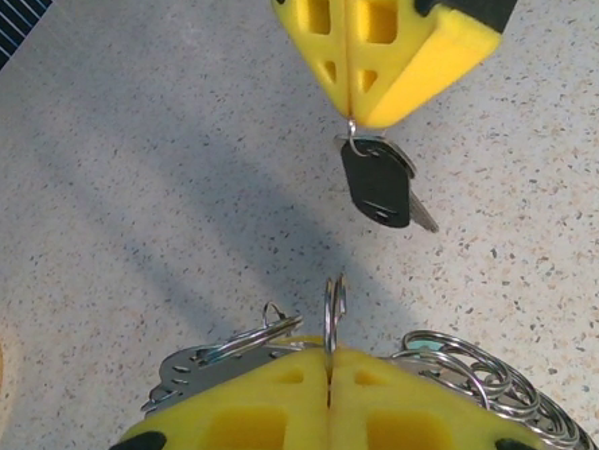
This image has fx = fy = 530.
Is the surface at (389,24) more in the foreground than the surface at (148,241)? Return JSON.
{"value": true}
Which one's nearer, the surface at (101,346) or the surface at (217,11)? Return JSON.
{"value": "surface at (101,346)"}
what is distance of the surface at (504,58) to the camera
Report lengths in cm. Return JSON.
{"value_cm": 33.3}
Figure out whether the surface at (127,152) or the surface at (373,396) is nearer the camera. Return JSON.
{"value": "surface at (373,396)"}
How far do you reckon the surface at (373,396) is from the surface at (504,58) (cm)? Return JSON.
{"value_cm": 31.6}
